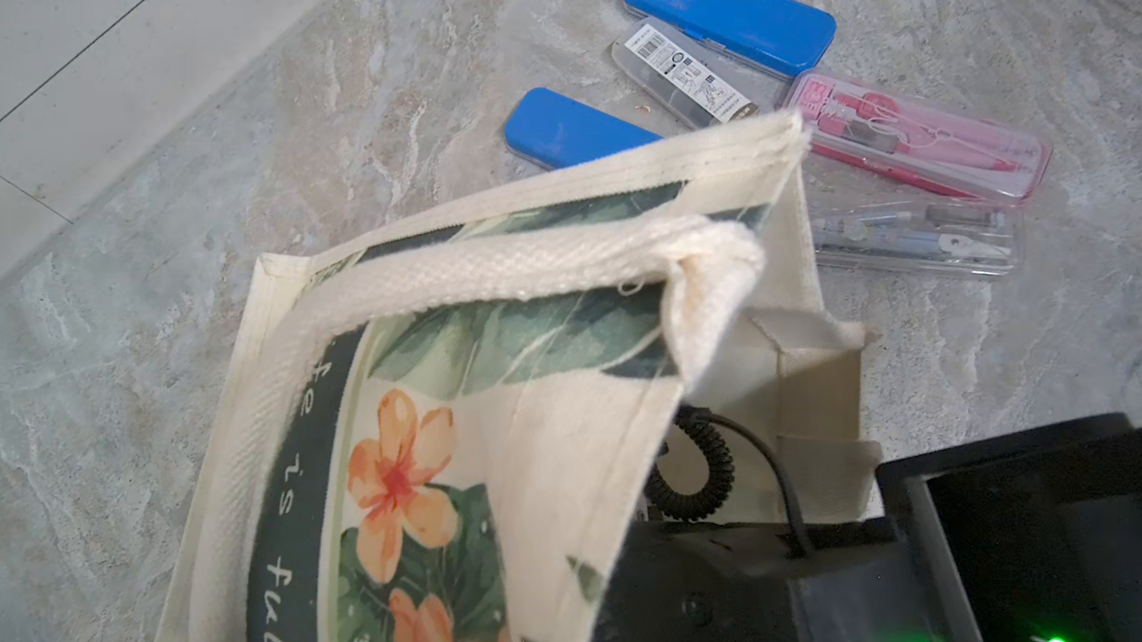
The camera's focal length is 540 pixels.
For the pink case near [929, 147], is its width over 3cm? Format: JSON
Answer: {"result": true}
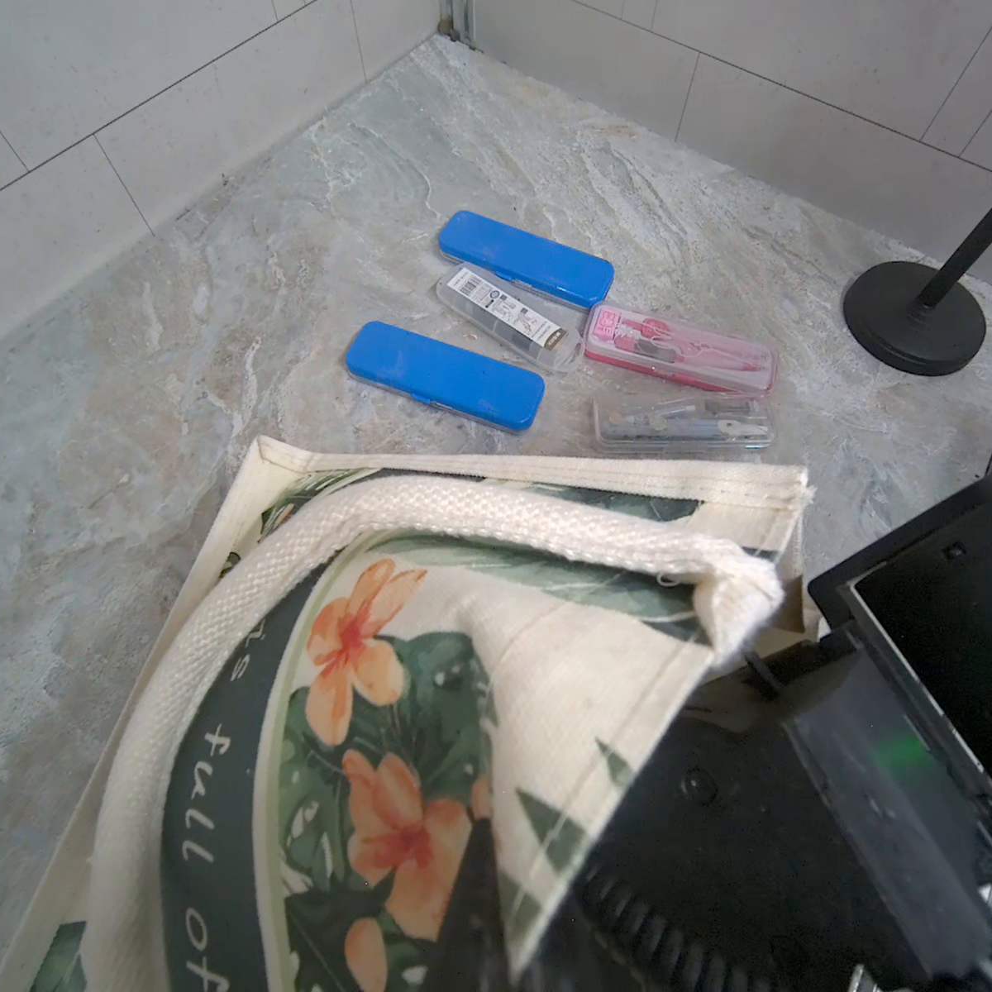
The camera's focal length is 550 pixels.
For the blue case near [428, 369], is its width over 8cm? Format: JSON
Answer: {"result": false}
